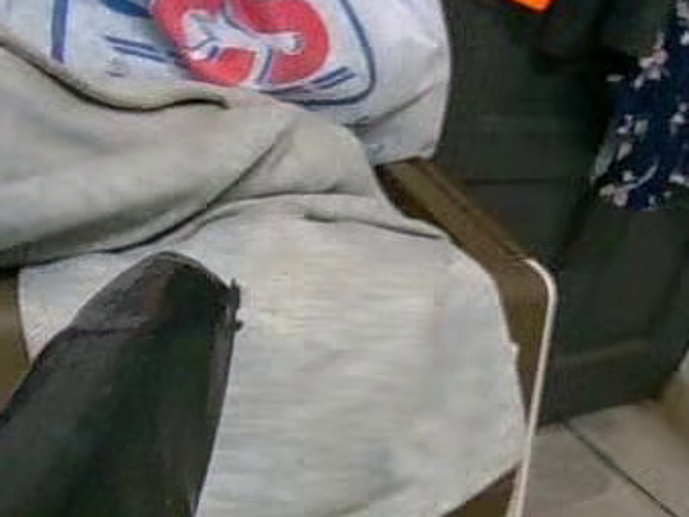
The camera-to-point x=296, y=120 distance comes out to 39 cm.
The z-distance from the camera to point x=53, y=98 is 30 cm.
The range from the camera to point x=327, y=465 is 33 cm.
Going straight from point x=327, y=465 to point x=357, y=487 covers 2 cm.
